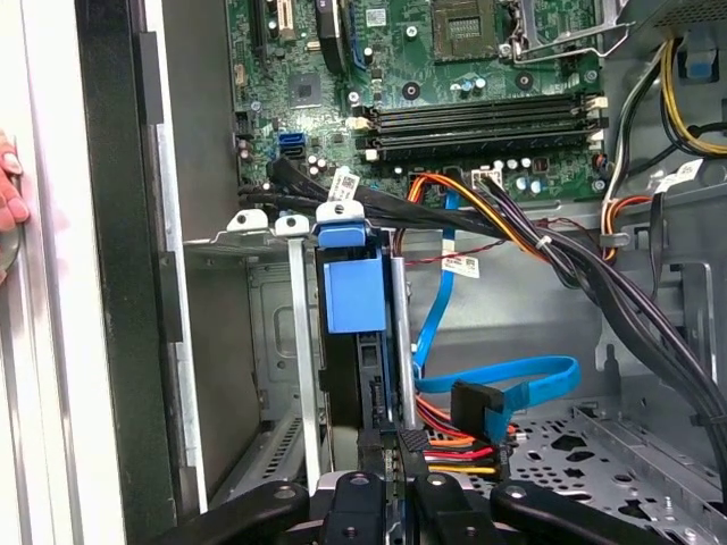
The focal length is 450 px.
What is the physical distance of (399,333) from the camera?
0.573ft

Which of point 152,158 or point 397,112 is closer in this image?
point 152,158

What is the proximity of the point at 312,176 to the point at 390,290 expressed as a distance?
0.487 ft

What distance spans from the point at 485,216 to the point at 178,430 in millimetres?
185

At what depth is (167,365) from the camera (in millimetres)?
156

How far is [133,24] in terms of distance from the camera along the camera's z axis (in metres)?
0.151

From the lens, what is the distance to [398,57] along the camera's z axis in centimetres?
30.1

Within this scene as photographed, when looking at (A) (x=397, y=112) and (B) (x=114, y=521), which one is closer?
(A) (x=397, y=112)

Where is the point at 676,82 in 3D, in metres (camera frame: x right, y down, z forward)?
(0.214, -0.132, 0.302)

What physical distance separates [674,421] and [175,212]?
0.918 ft

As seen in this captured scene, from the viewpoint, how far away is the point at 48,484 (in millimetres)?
338

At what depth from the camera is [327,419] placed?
6.76 inches

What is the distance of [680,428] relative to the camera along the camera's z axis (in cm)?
24.6

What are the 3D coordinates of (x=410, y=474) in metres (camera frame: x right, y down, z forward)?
(0.014, 0.054, 0.123)

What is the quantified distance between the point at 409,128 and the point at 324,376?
0.186m

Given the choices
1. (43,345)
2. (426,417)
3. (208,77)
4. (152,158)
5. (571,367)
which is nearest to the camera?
(152,158)

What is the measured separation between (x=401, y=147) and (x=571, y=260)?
0.123 metres

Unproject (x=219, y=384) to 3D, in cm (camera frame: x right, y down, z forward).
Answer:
(-7.5, 5.7, 23.9)

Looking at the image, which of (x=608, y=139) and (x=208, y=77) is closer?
(x=208, y=77)

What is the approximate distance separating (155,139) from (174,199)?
2.2 centimetres

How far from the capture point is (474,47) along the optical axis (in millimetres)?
297

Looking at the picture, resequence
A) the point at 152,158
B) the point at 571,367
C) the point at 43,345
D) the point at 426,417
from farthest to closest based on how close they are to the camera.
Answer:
the point at 43,345 → the point at 426,417 → the point at 571,367 → the point at 152,158

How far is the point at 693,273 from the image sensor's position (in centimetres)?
28.2
